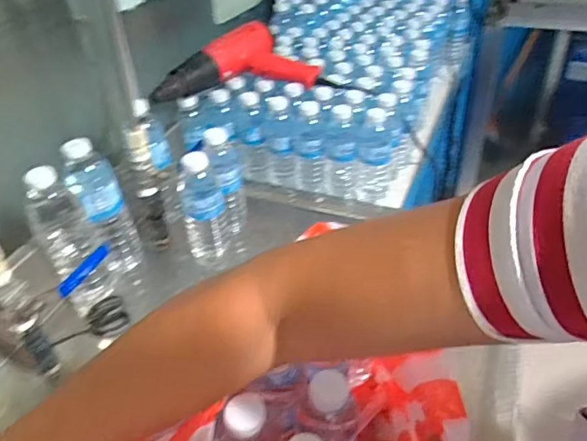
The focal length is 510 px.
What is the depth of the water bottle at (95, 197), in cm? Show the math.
Opposite edges: (68, 140), (137, 266)
Physical span ≈ 20.1 cm
Span in the image = √((137 - 68)² + (266 - 140)²) = 144 px
Depth = focal length · physical span / span in the image = 510 · 20.1 / 144 = 71.2 cm
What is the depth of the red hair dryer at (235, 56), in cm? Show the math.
Opposite edges: (153, 90), (321, 73)
Physical span ≈ 30.7 cm
Span in the image = √((321 - 153)² + (90 - 73)²) = 169 px
Depth = focal length · physical span / span in the image = 510 · 30.7 / 169 = 92.6 cm
